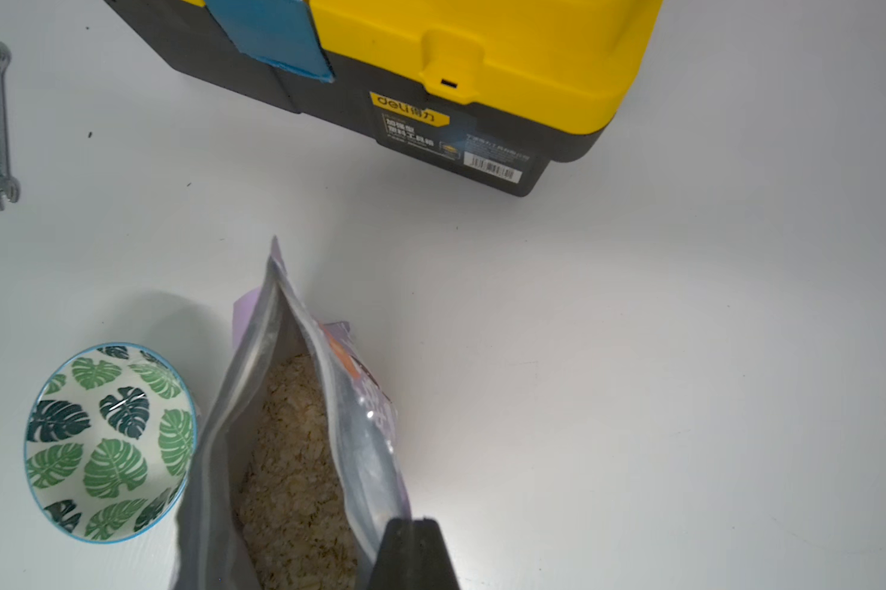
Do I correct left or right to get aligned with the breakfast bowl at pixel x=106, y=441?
left

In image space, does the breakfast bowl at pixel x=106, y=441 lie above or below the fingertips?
above

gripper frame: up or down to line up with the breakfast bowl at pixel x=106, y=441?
down

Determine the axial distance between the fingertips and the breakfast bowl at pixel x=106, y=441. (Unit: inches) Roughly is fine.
7

